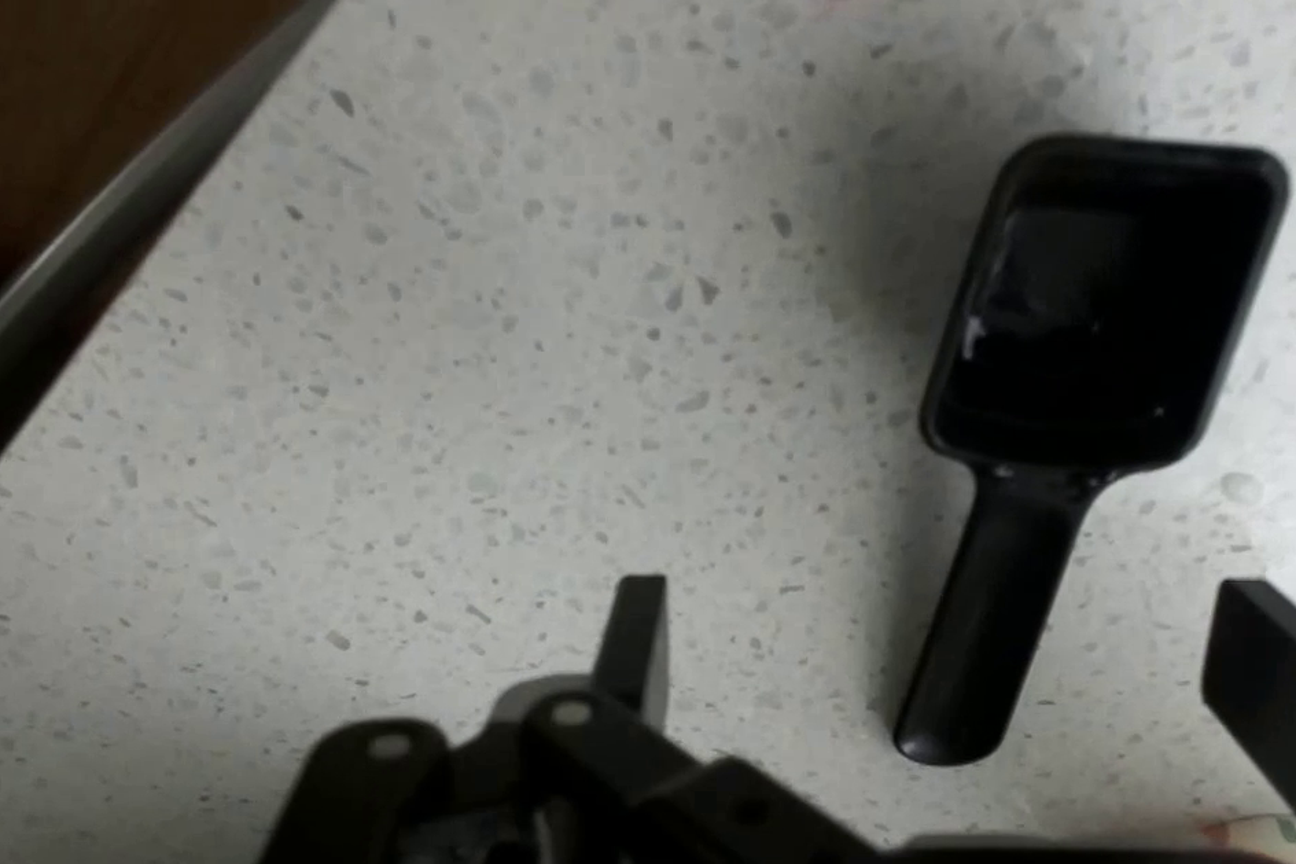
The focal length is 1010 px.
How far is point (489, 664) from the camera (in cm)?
22.3
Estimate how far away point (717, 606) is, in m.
0.211
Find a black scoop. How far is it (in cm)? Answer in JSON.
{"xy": [1101, 302], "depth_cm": 14.5}
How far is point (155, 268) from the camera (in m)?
0.172
